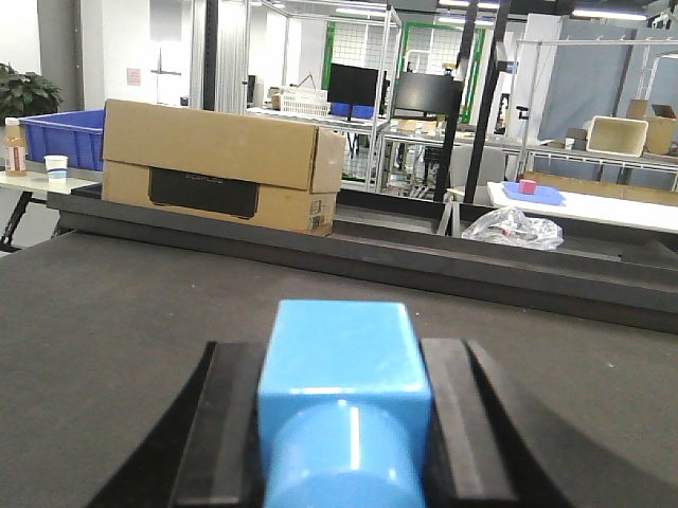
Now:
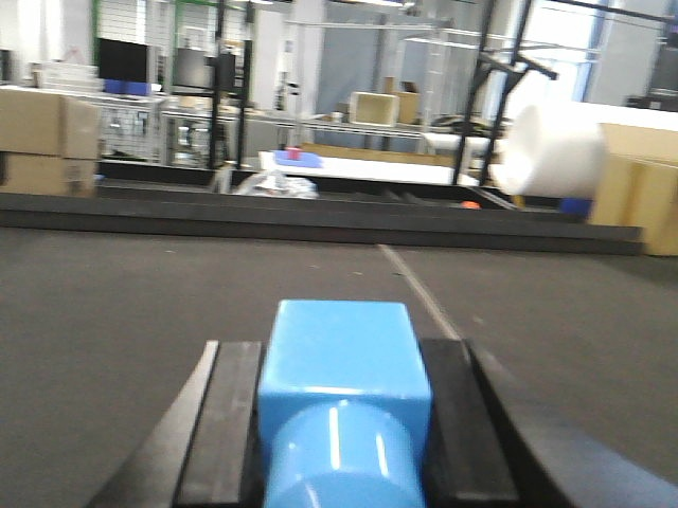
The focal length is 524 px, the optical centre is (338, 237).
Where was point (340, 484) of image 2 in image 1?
moved
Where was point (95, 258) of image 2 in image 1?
[123, 272]
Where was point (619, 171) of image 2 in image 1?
out of view
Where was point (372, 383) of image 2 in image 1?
moved
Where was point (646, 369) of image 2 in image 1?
out of view
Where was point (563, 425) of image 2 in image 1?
on the gripper
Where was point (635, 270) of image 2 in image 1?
out of view
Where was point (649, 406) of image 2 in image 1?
out of view
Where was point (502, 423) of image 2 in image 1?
on the gripper
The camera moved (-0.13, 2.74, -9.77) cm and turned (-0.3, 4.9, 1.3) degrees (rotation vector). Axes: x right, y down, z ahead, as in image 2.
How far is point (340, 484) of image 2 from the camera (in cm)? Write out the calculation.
Match in image 1: it moved, so can't triangulate
Estimated depth ≈ 7.5 cm
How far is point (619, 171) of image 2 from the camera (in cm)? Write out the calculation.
Match in image 1: out of view, so can't triangulate
Estimated depth ≈ 147.7 cm
